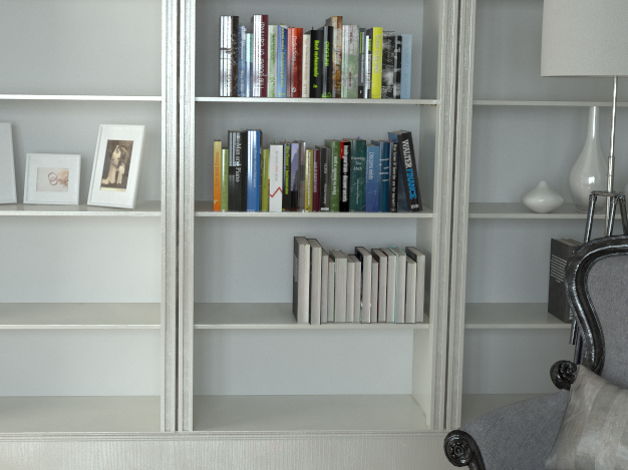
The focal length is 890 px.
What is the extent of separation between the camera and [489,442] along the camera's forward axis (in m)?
2.34

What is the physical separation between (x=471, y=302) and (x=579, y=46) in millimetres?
1386

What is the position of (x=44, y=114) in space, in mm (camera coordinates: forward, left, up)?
(3336, 1034, 461)

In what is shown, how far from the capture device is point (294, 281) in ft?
11.0

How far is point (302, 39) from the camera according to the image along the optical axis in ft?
10.3

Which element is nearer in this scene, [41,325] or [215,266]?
[41,325]

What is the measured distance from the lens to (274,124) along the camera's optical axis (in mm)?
3450

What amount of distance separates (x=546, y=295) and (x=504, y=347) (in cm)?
27

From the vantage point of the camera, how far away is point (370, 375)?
366cm

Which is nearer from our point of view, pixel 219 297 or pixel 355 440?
pixel 355 440

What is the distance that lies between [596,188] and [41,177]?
6.66ft

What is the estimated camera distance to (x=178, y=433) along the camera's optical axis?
3.20 meters

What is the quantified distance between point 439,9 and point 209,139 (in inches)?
39.3

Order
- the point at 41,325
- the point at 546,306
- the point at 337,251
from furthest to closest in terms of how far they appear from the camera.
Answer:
the point at 546,306
the point at 337,251
the point at 41,325

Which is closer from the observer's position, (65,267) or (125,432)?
(125,432)

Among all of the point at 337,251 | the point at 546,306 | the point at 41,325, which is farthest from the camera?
the point at 546,306

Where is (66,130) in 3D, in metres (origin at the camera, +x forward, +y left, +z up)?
(3.36, 0.95, 0.40)

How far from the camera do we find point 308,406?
351cm

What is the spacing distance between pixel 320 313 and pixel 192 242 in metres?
0.54

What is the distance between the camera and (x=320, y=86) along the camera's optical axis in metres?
3.16

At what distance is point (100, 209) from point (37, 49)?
700 mm

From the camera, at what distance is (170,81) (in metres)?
3.01

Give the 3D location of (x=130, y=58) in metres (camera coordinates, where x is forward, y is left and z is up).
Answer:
(3.34, 0.70, 0.68)
